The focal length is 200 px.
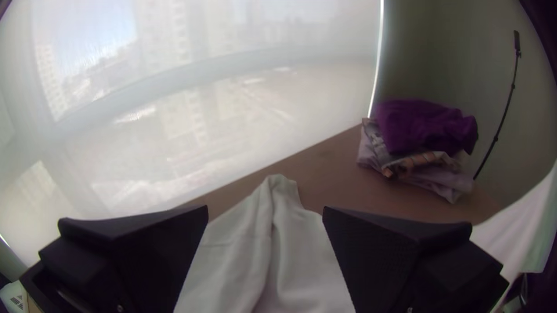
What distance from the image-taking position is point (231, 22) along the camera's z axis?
406 millimetres

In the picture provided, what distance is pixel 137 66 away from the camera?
0.35 metres

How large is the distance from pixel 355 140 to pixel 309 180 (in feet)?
0.66

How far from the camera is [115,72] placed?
325 millimetres

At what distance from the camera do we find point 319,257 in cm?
26.3

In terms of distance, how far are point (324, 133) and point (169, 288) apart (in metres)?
0.82

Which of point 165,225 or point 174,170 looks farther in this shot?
point 174,170

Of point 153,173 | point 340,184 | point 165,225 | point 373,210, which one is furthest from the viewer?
point 153,173

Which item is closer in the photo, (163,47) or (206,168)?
(163,47)

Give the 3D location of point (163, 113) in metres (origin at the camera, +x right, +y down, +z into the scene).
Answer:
(-0.252, -0.119, 0.448)

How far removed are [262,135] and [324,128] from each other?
295 mm

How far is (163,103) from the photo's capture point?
435mm

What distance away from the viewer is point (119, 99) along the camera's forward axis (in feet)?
1.20

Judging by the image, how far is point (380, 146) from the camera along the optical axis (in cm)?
37.4

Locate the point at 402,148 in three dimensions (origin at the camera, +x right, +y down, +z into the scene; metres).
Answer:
(0.275, -0.024, 0.331)

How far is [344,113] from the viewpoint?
81.9cm

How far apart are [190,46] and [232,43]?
0.11 m

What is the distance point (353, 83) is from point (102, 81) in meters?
0.87

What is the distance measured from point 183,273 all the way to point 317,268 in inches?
9.19

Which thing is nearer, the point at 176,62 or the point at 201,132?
the point at 176,62

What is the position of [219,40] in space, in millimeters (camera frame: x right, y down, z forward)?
(-110, -296, 420)

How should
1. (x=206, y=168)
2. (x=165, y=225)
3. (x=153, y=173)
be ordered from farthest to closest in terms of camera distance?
(x=206, y=168) > (x=153, y=173) > (x=165, y=225)

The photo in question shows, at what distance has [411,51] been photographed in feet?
2.22
